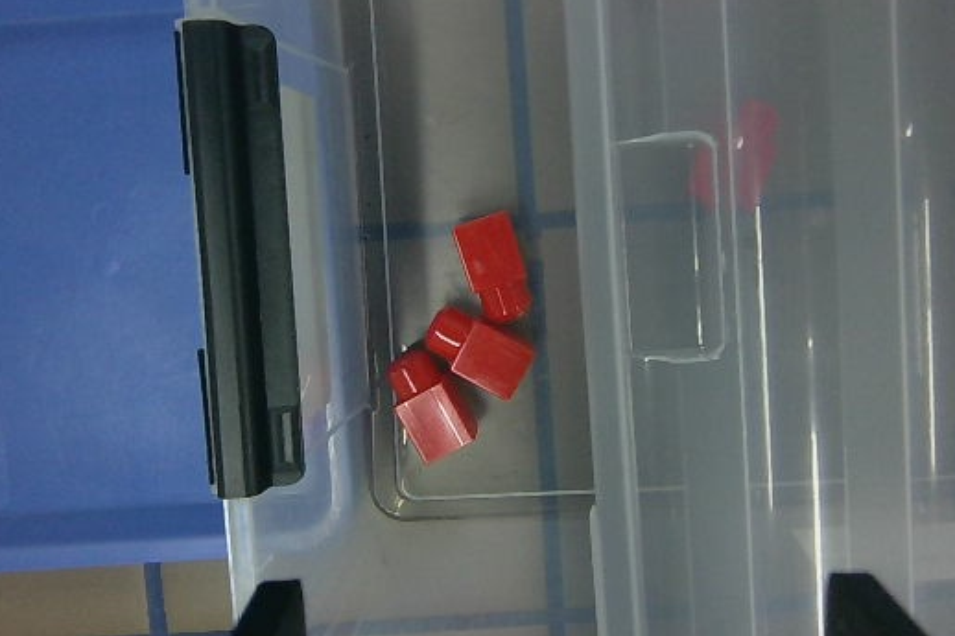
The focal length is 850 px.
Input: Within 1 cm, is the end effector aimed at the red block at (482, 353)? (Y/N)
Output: N
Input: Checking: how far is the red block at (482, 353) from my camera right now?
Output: 45.7 cm
